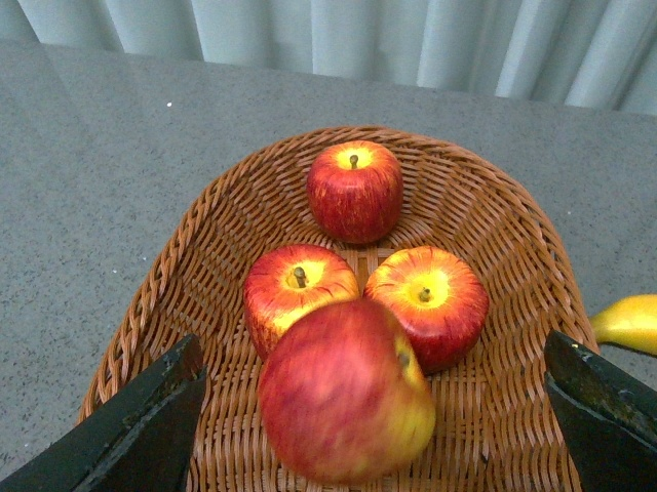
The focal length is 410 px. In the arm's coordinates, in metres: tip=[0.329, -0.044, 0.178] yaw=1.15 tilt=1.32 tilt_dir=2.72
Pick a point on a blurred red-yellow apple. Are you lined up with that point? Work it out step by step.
Blurred red-yellow apple: at (344, 394)
Where the gripper would land, going straight down: (353, 416)
Gap right in the picture: about -0.003 m
Gap up in the picture: about 0.006 m
Picture right, in the arm's axes = (cos(yaw), sin(yaw)) = (cos(1.15), sin(1.15)) = (0.408, 0.913)
Picture up, in the arm's axes = (-sin(yaw), cos(yaw)) = (-0.913, 0.408)
Move = gap right * picture right + gap up * picture up = -0.003 * (0.408, 0.913) + 0.006 * (-0.913, 0.408) = (-0.007, 0.000) m
New position = tip + move = (0.329, -0.044) + (-0.007, 0.000) = (0.322, -0.044) m
Distance to move = sqrt((-0.007)^2 + 0.000^2) = 0.007 m
Lined up (within 0.02 m)? 0.007 < 0.02, so yes
